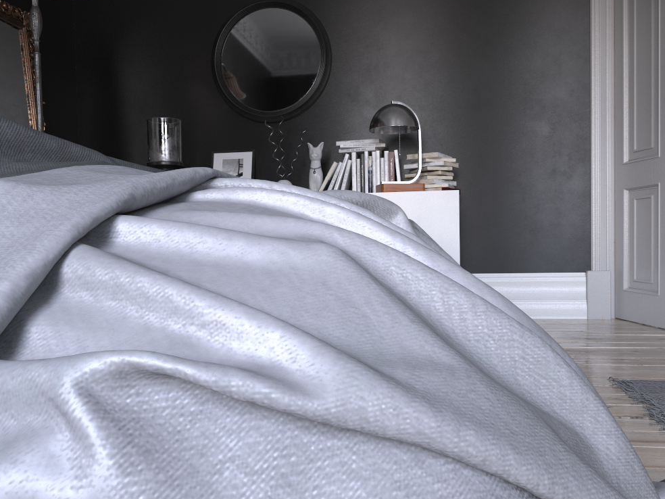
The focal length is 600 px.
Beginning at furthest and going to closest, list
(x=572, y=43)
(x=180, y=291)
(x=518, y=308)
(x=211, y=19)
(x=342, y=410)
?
(x=211, y=19) → (x=572, y=43) → (x=518, y=308) → (x=180, y=291) → (x=342, y=410)

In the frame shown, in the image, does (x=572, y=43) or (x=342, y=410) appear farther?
(x=572, y=43)

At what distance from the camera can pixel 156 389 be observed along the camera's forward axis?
1.52ft

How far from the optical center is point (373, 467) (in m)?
0.48

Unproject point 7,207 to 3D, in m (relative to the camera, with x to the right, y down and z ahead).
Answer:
(-0.36, -0.05, 0.66)

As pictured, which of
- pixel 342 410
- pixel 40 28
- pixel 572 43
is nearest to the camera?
pixel 342 410

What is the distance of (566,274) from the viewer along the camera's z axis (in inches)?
167

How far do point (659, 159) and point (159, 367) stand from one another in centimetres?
395

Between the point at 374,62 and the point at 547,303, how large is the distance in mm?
2143

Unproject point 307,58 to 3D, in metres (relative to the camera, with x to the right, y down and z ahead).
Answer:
(-0.18, -1.41, 4.46)

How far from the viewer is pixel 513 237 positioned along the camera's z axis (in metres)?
4.30

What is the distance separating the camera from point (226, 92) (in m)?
4.54

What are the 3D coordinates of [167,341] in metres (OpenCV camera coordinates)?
(-0.14, 0.08, 0.51)

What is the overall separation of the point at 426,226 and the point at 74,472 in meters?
3.43

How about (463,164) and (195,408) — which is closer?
(195,408)

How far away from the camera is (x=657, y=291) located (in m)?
3.72

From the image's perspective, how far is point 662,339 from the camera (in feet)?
11.0

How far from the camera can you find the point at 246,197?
85 centimetres

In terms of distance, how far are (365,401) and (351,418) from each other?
0.02m

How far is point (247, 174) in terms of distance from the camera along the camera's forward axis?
178 inches

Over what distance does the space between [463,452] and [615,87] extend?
430 centimetres

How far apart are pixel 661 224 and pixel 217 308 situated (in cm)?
382
